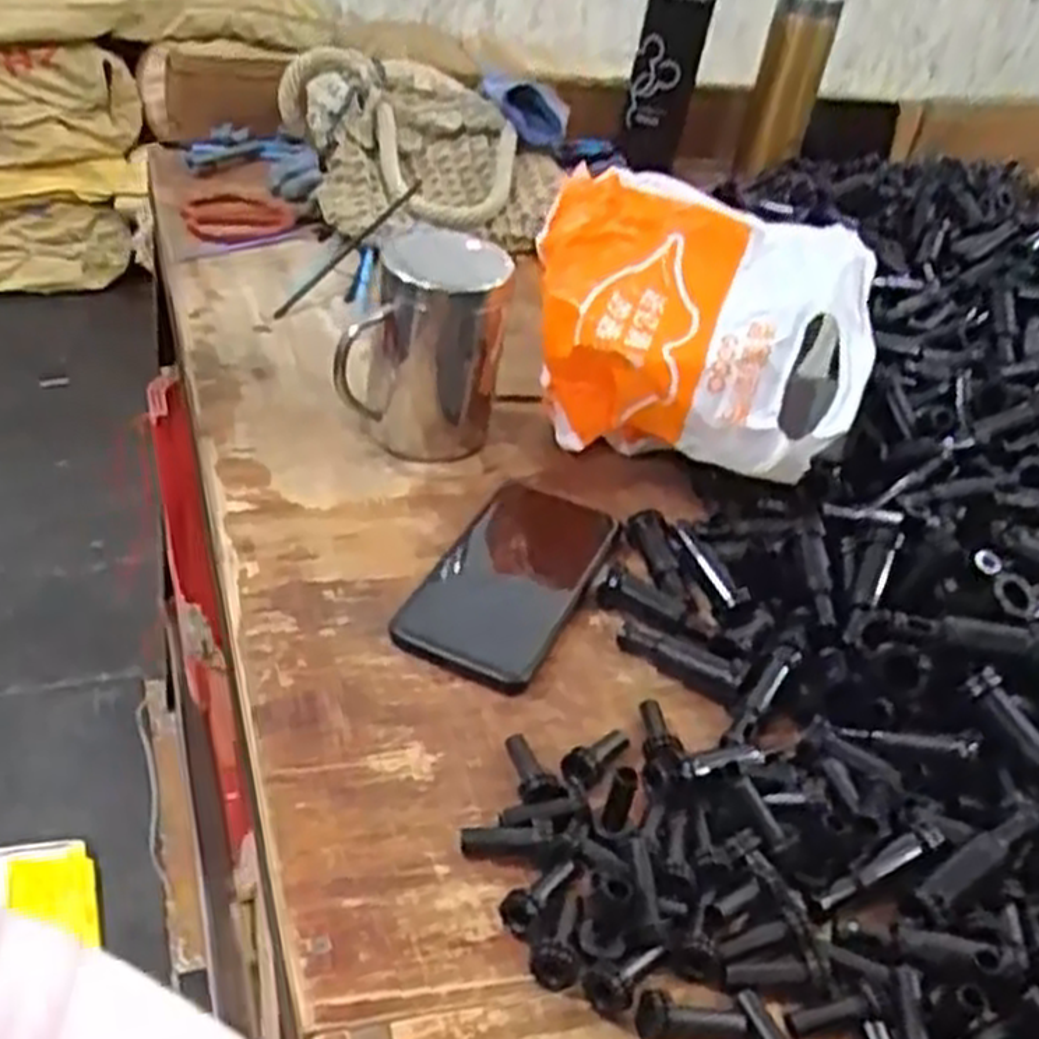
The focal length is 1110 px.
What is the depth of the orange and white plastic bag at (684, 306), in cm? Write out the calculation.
Edges: (541, 325), (872, 325)
Actual span ≈ 20.0 cm
Apparent span = 872 - 541 = 331 px
Distance from the camera = focal length × actual span / apparent span = 1110 × 20.0 / 331 = 67.1 cm
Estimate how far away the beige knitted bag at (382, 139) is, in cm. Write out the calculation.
Edges: (285, 130), (513, 130)
Actual span ≈ 20.1 cm
Apparent span = 513 - 285 = 228 px
Distance from the camera = focal length × actual span / apparent span = 1110 × 20.1 / 228 = 97.9 cm
